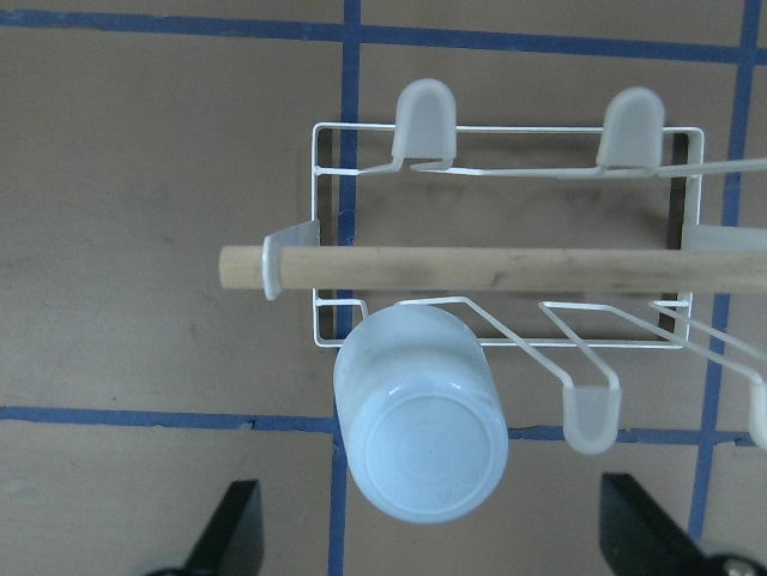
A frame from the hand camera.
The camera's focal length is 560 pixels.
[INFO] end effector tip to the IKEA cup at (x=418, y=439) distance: 31 millimeters
